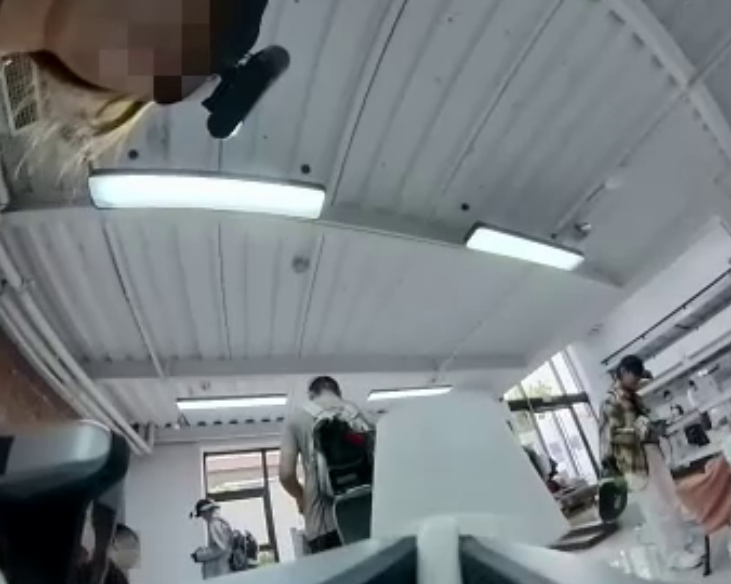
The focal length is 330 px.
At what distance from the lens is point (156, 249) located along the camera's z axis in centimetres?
235.2

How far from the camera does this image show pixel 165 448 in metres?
4.378

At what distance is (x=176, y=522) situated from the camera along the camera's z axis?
147.63 inches

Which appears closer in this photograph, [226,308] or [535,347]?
[226,308]

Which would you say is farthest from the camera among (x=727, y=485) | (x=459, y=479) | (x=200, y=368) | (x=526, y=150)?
(x=200, y=368)

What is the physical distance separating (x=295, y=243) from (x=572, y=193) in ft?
7.426

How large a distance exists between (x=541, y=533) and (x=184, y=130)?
228.8 centimetres

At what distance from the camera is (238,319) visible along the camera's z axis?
3065mm

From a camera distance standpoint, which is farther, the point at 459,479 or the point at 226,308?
the point at 226,308

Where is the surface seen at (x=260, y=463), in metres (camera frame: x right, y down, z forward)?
(-1.786, 2.641, 4.751)

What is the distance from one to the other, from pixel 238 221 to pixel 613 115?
8.831ft

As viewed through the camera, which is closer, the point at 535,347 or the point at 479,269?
the point at 479,269

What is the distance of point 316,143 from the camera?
2.013m

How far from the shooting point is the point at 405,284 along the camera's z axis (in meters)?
3.076

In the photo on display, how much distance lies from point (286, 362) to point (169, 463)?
109.48 inches

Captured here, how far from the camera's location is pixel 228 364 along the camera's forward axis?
135.63 inches

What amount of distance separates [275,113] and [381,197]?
87.7 cm

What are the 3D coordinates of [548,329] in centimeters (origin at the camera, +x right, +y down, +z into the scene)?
(256.2, 45.0, 413.6)

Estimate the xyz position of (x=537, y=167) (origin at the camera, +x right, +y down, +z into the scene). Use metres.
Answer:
(1.227, -0.989, 2.246)

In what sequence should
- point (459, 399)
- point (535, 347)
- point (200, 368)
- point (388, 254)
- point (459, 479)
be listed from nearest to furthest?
point (459, 479) < point (459, 399) < point (388, 254) < point (200, 368) < point (535, 347)

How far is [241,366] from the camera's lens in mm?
3470

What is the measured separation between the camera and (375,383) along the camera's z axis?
449.6cm

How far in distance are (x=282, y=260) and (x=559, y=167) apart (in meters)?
2.243
